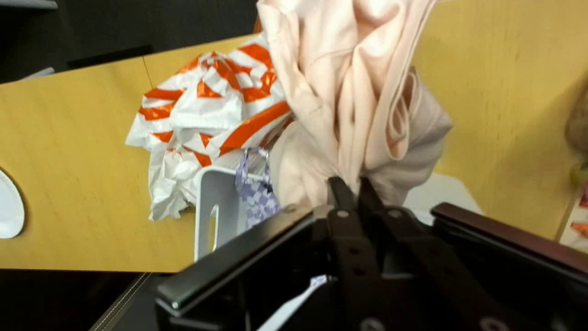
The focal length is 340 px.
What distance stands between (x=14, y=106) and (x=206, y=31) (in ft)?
2.470

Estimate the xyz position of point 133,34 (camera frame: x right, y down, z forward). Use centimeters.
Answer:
(-63.9, -52.5, 133.6)

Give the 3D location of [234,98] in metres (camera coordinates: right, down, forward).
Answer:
(-0.081, -0.092, 0.452)

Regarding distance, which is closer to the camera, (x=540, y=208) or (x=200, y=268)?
(x=200, y=268)

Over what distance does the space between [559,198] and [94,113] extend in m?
0.793

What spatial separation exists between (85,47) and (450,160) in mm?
1510

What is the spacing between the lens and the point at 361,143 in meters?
0.155

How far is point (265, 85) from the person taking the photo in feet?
1.550

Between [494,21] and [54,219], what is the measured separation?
36.31 inches

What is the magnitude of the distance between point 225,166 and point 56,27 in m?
1.464

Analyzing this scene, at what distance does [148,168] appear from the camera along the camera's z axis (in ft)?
2.141

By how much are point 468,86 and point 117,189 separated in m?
0.663

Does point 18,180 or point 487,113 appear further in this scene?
point 18,180

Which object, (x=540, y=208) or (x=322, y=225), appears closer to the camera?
(x=322, y=225)

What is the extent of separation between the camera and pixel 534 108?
468mm

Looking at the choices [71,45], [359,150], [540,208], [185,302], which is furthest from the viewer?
[71,45]

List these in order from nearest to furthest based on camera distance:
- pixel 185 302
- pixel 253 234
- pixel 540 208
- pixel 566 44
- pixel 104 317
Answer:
pixel 185 302 < pixel 253 234 < pixel 566 44 < pixel 540 208 < pixel 104 317

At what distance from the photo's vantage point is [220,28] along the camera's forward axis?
1248 millimetres

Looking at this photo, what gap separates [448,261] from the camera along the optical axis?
91 millimetres

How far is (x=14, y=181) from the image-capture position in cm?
74.2

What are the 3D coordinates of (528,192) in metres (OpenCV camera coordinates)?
(0.358, 0.039, 0.515)

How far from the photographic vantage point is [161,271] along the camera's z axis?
2.507 ft

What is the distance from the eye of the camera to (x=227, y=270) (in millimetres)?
92
